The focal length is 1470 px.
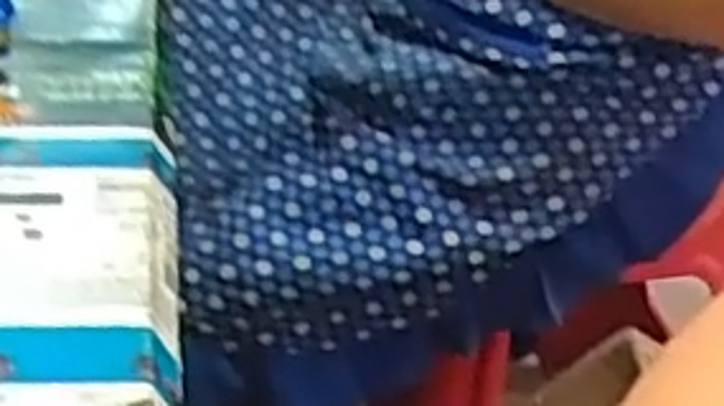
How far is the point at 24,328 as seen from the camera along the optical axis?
57.6cm

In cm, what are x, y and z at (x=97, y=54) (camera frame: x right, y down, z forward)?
(-14.6, -8.2, 80.5)

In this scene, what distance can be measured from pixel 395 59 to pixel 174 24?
330 millimetres

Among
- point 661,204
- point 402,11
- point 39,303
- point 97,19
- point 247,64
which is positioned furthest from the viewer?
point 247,64

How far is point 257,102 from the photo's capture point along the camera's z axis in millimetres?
1311

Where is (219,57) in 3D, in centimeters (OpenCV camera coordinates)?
(-13.4, -13.7, 137.2)

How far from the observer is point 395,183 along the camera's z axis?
1.068 meters

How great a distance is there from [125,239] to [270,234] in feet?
1.468

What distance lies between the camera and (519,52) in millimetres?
1092

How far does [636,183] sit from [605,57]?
0.311 ft

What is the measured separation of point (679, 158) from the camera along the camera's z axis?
106.9 centimetres

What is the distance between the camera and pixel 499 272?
42.57 inches

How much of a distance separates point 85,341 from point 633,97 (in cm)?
58.6

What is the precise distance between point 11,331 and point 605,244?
1.971 feet

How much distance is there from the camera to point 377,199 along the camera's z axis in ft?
3.513

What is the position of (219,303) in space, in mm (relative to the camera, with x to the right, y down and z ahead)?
(-106, 74, 1089)

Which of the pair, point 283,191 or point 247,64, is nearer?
point 283,191

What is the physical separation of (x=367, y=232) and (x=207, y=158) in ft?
0.876

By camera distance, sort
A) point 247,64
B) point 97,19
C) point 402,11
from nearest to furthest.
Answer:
point 97,19 → point 402,11 → point 247,64

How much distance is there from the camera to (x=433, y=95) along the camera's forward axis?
109.9cm

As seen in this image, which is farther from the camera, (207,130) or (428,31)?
(207,130)

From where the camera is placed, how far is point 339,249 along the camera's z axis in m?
1.070

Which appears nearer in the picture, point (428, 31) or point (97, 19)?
point (97, 19)
